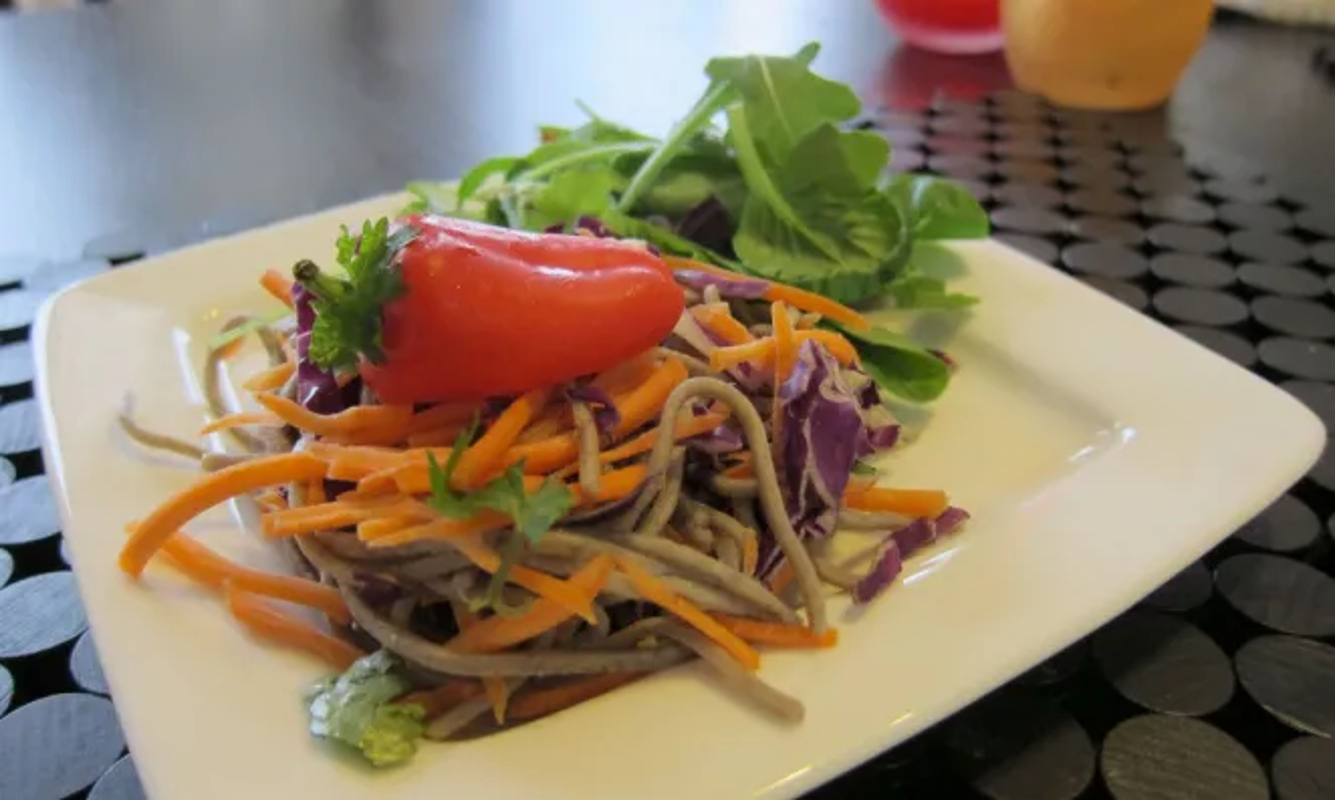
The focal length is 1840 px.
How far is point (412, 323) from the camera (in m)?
0.29
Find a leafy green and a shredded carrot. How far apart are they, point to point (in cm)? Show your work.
Leafy green: at (355, 295), depth ≈ 28.6 cm
Shredded carrot: at (212, 498), depth ≈ 29.4 cm
Gap in the image plane ≈ 4.0 cm
Depth gap = 29.4 − 28.6 = 0.8 cm
Total distance = √(gap in the image plane² + depth gap²) = √(4.0² + 0.8²) = 4.1 cm
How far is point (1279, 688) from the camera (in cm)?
30.2
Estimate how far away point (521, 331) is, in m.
0.29
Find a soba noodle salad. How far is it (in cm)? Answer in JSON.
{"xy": [579, 418], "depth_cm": 29.5}
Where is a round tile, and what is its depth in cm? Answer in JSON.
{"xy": [1164, 663], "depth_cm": 30.6}
